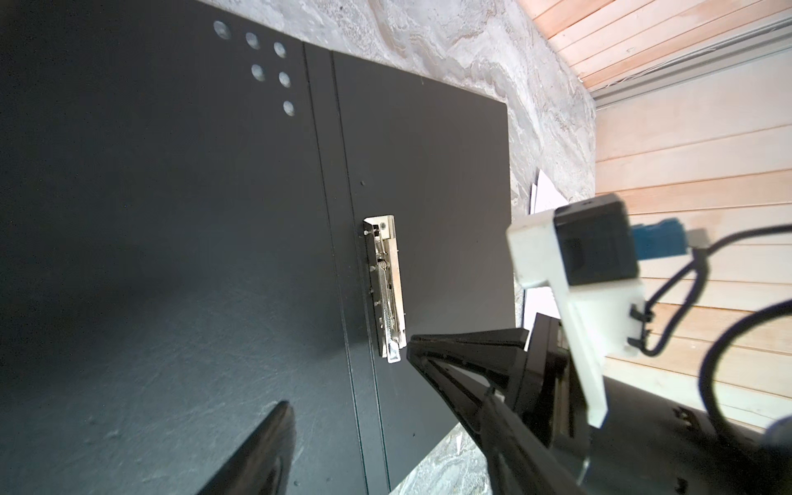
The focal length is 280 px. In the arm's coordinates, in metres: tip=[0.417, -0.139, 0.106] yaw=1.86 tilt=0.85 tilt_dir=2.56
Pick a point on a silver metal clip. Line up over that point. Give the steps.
Silver metal clip: at (380, 231)
Where the gripper would land: (282, 353)
Error right in the picture ≈ 0.069 m
Error up in the picture ≈ 0.071 m
Picture right, in the arm's axes = (cos(yaw), sin(yaw)) = (cos(1.86), sin(1.86)) = (-0.285, 0.958)
Picture up, in the arm's axes = (-sin(yaw), cos(yaw)) = (-0.958, -0.285)
Move = error right × picture right + error up × picture up = 0.069 × (-0.285, 0.958) + 0.071 × (-0.958, -0.285) = (-0.088, 0.046) m
Target = tip + move = (0.417, -0.139) + (-0.088, 0.046) = (0.329, -0.093) m
Distance to move = √((-0.088)² + 0.046²) = 0.099 m
Lined up before moving (within 0.02 m)? 0.099 ≥ 0.02, so no
